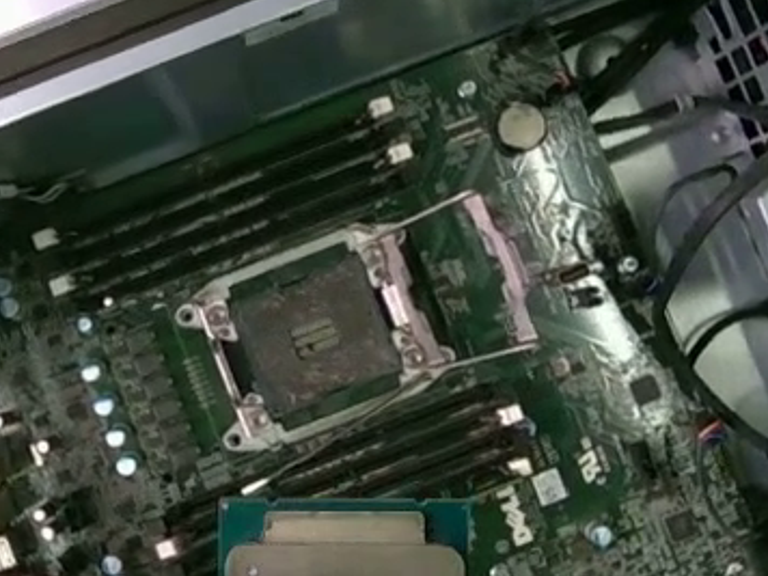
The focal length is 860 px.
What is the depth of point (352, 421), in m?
0.358
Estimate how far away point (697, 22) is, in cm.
37.0
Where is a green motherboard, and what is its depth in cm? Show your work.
Location: (380, 296)
Endpoints: (2, 572), (651, 358)
Size in pixels = sqrt((651 - 2)^2 + (572 - 358)^2) = 683 px
Real size: about 28.2 cm
Distance = focal length * real size / size in pixels = 860 * 28.2 / 683 = 35.5 cm
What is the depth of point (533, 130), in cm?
35.8
